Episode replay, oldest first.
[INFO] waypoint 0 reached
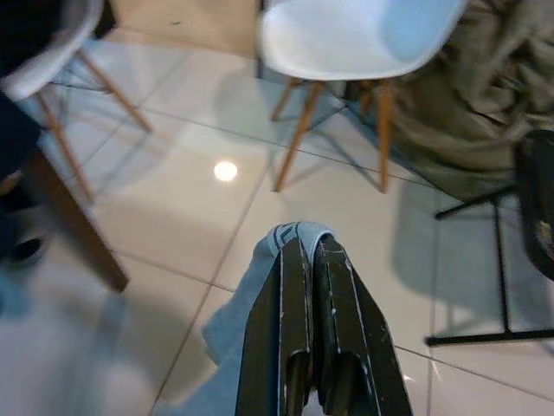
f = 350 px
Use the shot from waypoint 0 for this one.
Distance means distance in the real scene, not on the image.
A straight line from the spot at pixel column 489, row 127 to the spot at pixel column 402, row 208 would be 32 cm long.
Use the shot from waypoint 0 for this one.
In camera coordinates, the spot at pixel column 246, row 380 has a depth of 6 cm.
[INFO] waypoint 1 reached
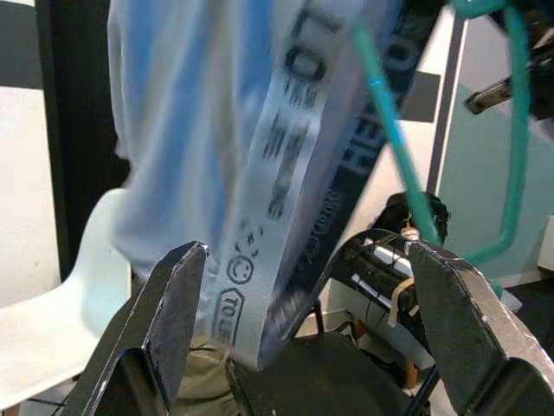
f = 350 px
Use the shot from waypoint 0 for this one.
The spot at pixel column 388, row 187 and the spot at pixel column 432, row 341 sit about 47 cm from each other.
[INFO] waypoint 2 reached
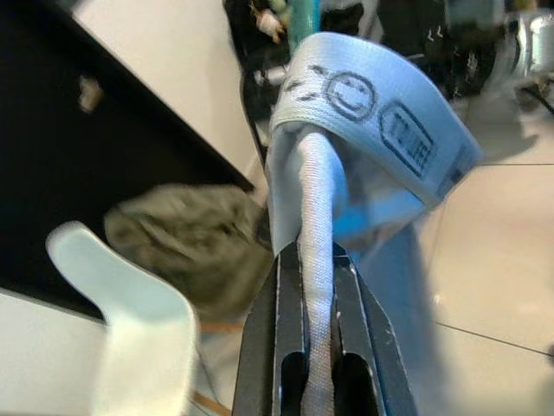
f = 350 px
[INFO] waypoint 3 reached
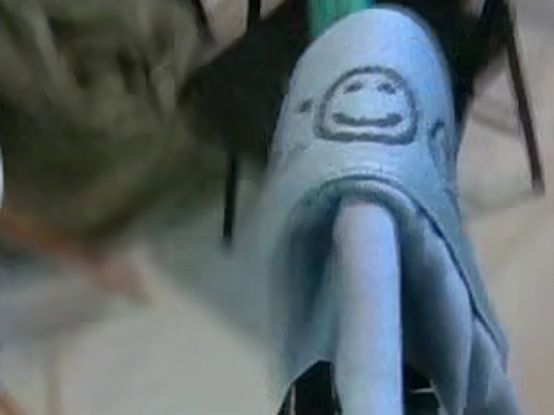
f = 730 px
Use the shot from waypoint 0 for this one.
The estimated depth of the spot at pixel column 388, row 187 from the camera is 112 cm.
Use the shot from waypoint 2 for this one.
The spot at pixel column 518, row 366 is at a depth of 86 cm.
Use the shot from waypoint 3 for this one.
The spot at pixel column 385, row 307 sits 9 cm from the camera.
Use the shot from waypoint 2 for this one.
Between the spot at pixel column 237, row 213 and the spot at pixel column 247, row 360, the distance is 108 cm.
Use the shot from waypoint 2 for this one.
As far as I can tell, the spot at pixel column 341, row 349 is 7 cm from the camera.
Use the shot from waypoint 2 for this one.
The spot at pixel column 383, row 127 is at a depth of 11 cm.
